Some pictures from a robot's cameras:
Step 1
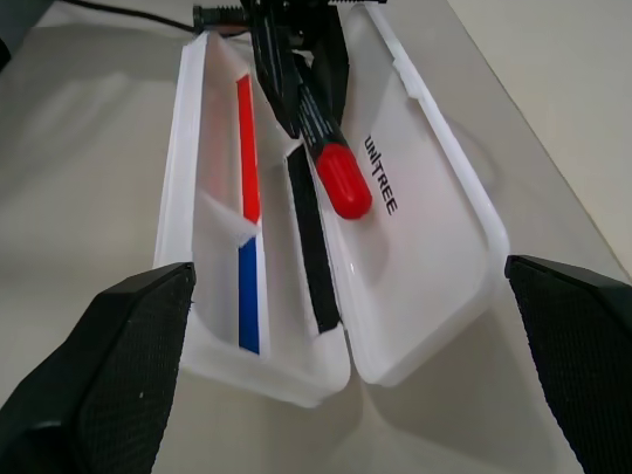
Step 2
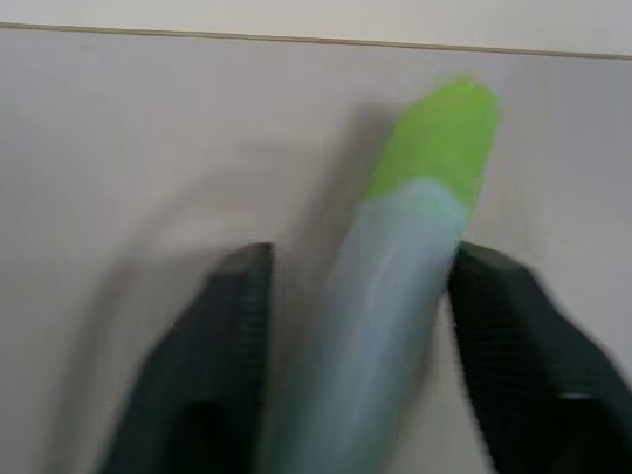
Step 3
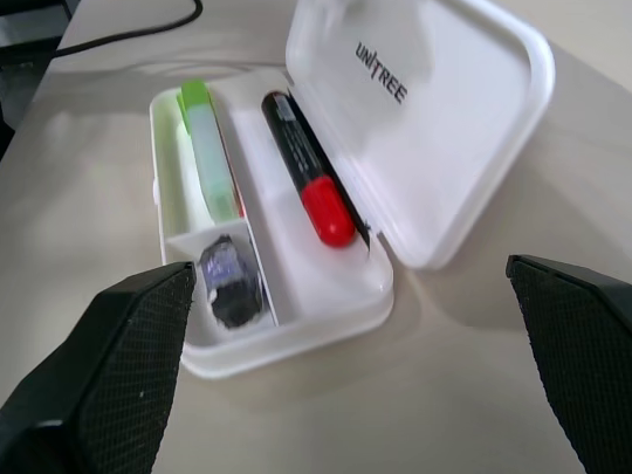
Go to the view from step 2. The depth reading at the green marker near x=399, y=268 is 8.6 centimetres.
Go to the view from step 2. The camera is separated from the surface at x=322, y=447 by 7.4 centimetres.
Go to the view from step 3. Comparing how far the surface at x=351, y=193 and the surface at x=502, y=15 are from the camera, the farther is the surface at x=351, y=193.
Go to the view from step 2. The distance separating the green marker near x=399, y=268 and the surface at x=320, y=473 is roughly 3.7 centimetres.
